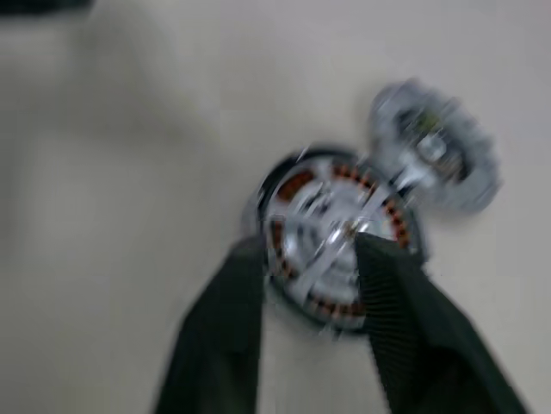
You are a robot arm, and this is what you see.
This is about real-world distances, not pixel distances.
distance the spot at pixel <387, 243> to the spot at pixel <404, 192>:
0.103m
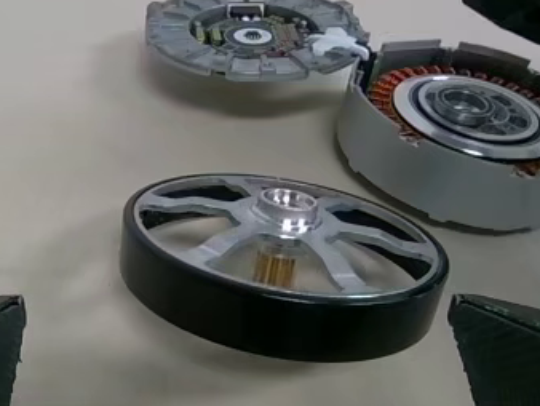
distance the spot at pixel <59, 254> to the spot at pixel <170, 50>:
0.100m
